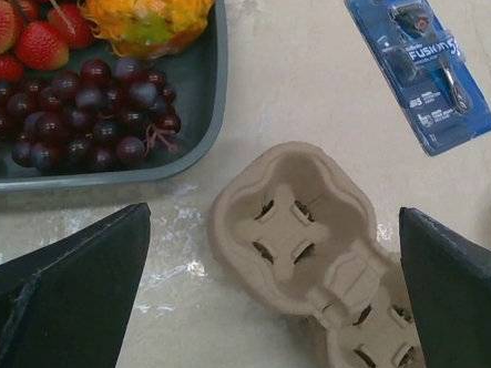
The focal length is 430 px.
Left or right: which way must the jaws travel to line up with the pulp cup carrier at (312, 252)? right
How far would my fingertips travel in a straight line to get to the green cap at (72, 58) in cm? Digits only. Can't see any green cap
